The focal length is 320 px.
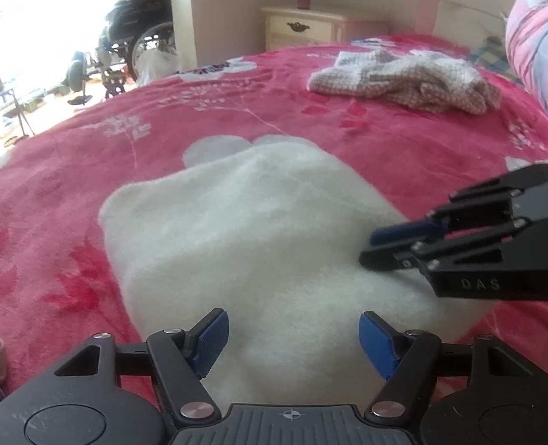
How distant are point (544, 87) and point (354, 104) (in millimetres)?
582

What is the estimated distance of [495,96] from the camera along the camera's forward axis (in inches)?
22.26

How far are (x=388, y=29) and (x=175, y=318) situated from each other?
168.0 cm

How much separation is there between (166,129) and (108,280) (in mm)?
305

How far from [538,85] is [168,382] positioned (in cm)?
103.1

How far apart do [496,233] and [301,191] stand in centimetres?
15.7

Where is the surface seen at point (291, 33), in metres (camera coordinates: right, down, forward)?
(0.075, -0.938, 1.402)

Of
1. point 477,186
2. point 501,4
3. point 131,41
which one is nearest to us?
point 477,186

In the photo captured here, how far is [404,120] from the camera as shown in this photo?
52.2 cm

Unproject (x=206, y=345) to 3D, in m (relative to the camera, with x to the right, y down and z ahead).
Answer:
(-0.025, 0.044, 0.108)

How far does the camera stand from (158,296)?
18.8cm

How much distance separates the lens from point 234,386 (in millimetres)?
133

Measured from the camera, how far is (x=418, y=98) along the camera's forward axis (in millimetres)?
553

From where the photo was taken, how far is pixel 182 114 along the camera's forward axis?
53.7cm

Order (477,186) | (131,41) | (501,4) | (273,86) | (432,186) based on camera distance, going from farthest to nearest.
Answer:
(131,41) > (501,4) > (273,86) > (432,186) > (477,186)

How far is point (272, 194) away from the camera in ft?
0.862

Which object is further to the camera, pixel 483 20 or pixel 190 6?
pixel 190 6

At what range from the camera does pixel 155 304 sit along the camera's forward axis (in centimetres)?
18.5

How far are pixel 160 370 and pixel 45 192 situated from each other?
17.95 inches

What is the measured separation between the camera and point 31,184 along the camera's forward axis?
15.97 inches

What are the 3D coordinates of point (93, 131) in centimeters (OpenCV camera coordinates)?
(-33.0, -16.9, 50.9)

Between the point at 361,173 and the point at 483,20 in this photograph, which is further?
the point at 483,20
